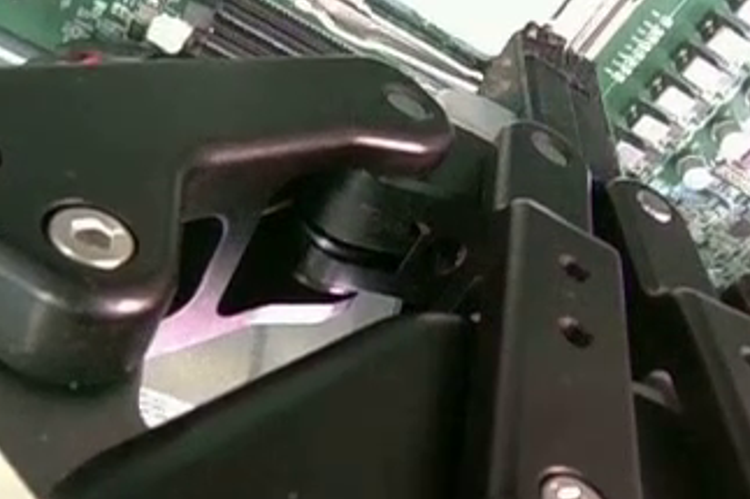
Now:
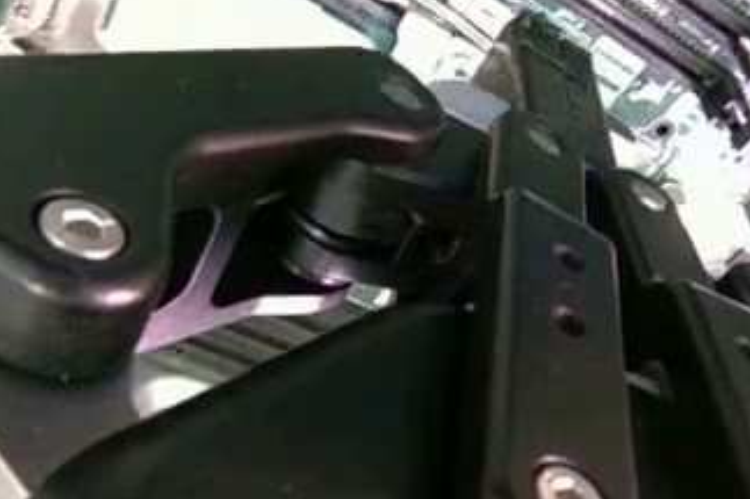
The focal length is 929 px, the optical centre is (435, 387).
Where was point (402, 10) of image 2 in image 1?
out of view
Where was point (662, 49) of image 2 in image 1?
out of view
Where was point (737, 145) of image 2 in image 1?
out of view
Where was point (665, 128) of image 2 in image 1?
out of view
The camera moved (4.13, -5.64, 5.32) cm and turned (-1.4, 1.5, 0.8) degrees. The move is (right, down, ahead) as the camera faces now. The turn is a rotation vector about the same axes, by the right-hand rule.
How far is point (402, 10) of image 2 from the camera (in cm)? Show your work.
Same point in image 1: out of view, so can't triangulate
Estimated depth ≈ 16.6 cm
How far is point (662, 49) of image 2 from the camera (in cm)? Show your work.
Same point in image 1: out of view, so can't triangulate
Estimated depth ≈ 17.3 cm
